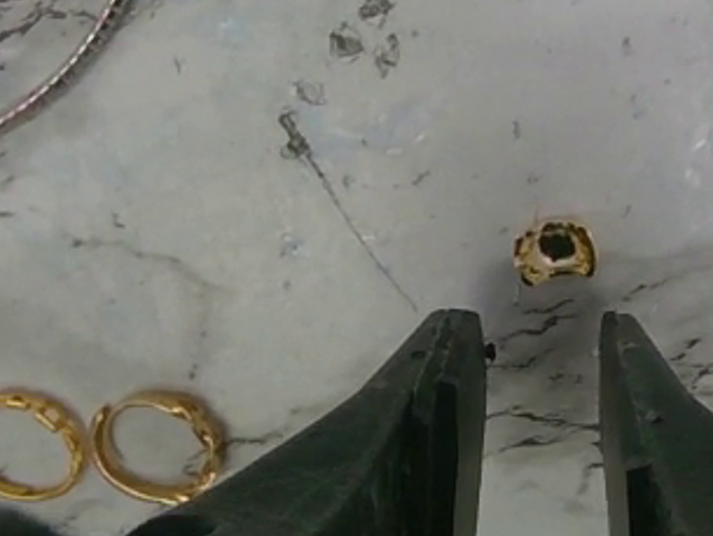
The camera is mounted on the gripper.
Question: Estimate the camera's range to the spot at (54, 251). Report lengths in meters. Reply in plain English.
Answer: The spot at (54, 251) appears at a camera distance of 0.170 meters.

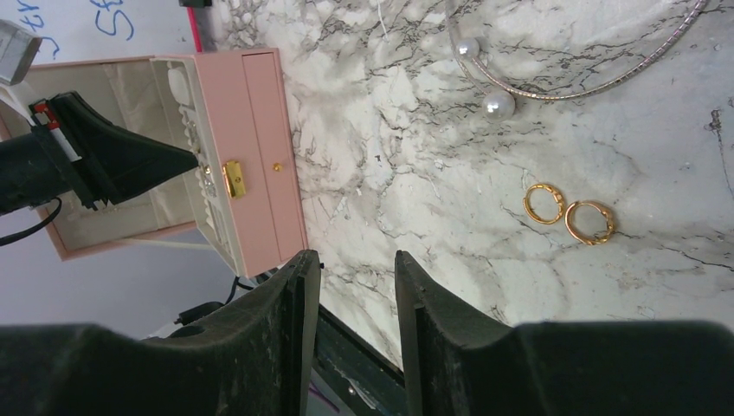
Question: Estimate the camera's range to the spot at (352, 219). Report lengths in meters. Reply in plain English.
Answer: The spot at (352, 219) appears at a camera distance of 0.346 meters.

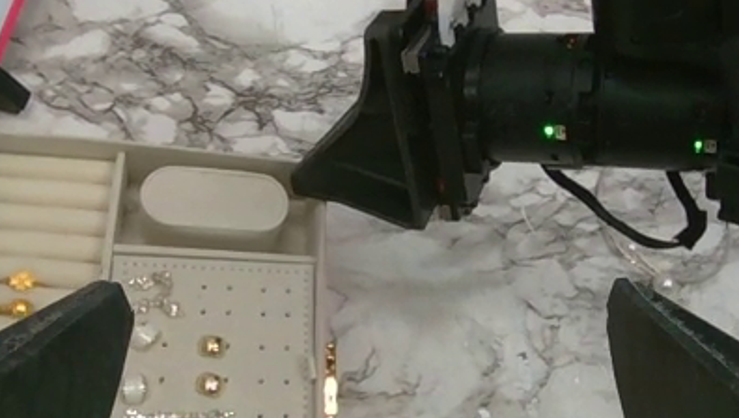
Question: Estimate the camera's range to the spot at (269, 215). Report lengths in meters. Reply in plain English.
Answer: The spot at (269, 215) appears at a camera distance of 0.405 meters.

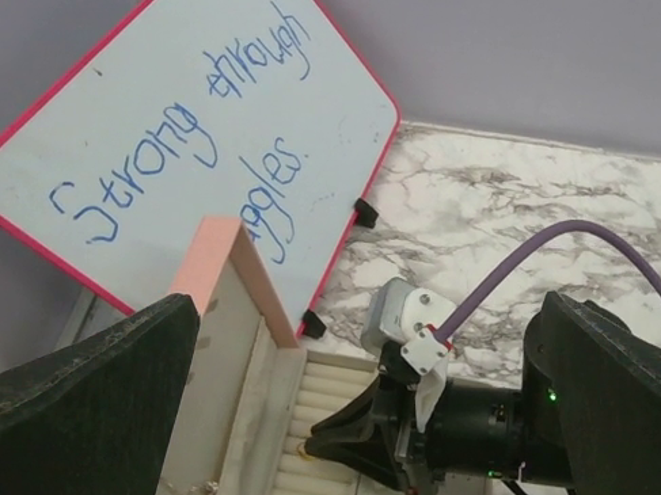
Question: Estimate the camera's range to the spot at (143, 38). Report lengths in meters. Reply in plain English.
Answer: The spot at (143, 38) appears at a camera distance of 0.510 meters.

